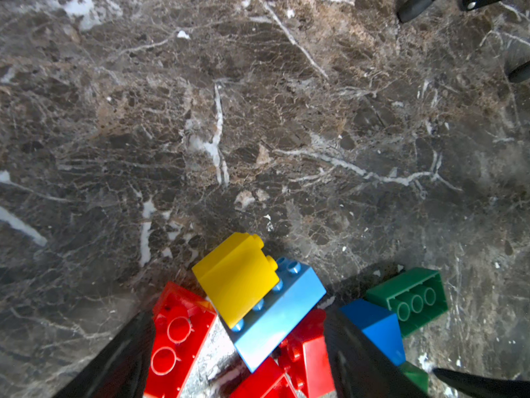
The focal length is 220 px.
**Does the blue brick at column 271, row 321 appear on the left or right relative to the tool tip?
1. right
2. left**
1. right

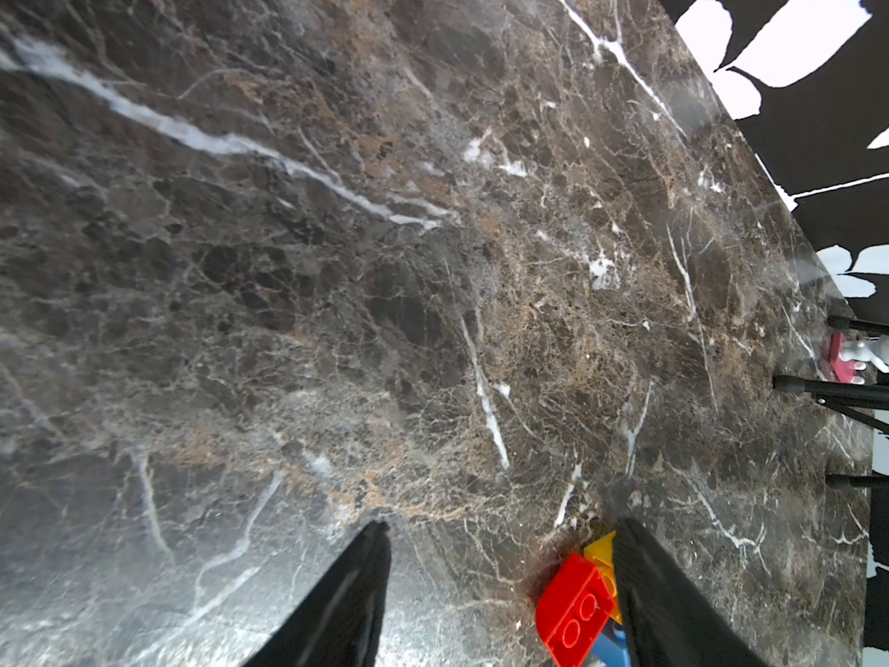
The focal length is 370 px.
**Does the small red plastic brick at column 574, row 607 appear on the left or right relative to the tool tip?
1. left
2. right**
2. right

